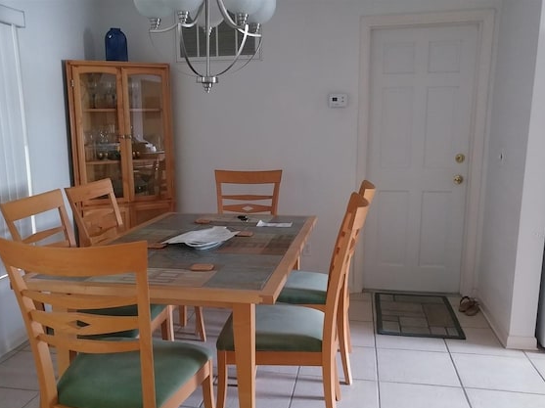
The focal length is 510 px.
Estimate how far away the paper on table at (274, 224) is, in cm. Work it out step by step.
Endpoints: (256, 223), (292, 224)
Real size ~ 18.8 cm
Apparent size = sqrt((292 - 256)**2 + (224 - 223)**2) = 36 px
Distance = focal length * real size / apparent size = 510 * 18.8 / 36 = 266.3 cm
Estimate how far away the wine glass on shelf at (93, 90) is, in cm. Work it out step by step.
Endpoints: (92, 76), (93, 108)
Real size ~ 22.5 cm
Apparent size = sqrt((93 - 92)**2 + (108 - 76)**2) = 32 px
Distance = focal length * real size / apparent size = 510 * 22.5 / 32 = 358.6 cm
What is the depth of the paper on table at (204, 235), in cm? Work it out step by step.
Endpoints: (161, 243), (229, 229)
Real size ~ 32.0 cm
Apparent size = sqrt((229 - 161)**2 + (243 - 229)**2) = 69 px
Distance = focal length * real size / apparent size = 510 * 32.0 / 69 = 236.5 cm
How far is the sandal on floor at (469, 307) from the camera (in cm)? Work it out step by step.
Endpoints: (458, 307), (479, 307)
Real size ~ 14.4 cm
Apparent size = 479 - 458 = 21 px
Distance = focal length * real size / apparent size = 510 * 14.4 / 21 = 349.7 cm
